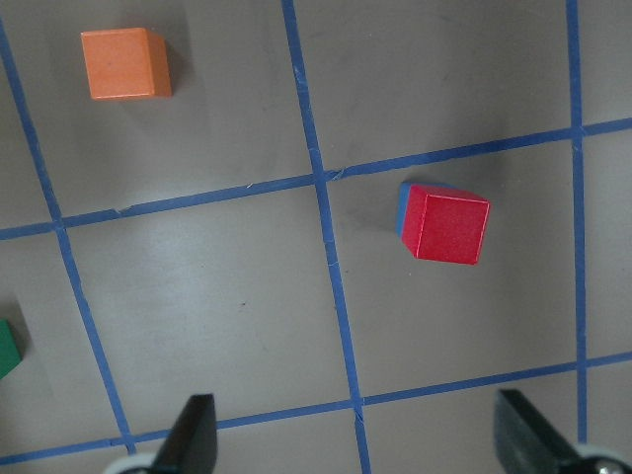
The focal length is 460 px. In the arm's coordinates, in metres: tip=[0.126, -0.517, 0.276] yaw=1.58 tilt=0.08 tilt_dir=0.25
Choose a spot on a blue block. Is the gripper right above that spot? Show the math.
Blue block: at (403, 207)
Going straight down, the gripper lands at: (325, 242)
Offset right in the picture ≈ 0.067 m
Offset up in the picture ≈ 0.034 m
Picture right, in the arm's axes = (cos(yaw), sin(yaw)) = (cos(1.58), sin(1.58)) = (-0.009, 1.000)
Picture up, in the arm's axes = (-sin(yaw), cos(yaw)) = (-1.000, -0.009)
Move = offset right × picture right + offset up × picture up = 0.067 × (-0.009, 1.000) + 0.034 × (-1.000, -0.009) = (-0.035, 0.067) m
Goal = tip + move = (0.126, -0.517) + (-0.035, 0.067) = (0.091, -0.450) m
Length of the move = √((-0.035)² + 0.067²) = 0.076 m
Lined up (within 0.02 m)? 0.076 ≥ 0.02, so no
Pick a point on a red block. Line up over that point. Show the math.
Red block: at (449, 224)
Going straight down, the gripper lands at: (325, 242)
Offset right in the picture ≈ 0.087 m
Offset up in the picture ≈ 0.031 m
Picture right, in the arm's axes = (cos(yaw), sin(yaw)) = (cos(1.58), sin(1.58)) = (-0.009, 1.000)
Picture up, in the arm's axes = (-sin(yaw), cos(yaw)) = (-1.000, -0.009)
Move = offset right × picture right + offset up × picture up = 0.087 × (-0.009, 1.000) + 0.031 × (-1.000, -0.009) = (-0.032, 0.087) m
Goal = tip + move = (0.126, -0.517) + (-0.032, 0.087) = (0.094, -0.430) m
Length of the move = √((-0.032)² + 0.087²) = 0.093 m
Lined up before the move (within 0.02 m)? 0.093 ≥ 0.02, so no
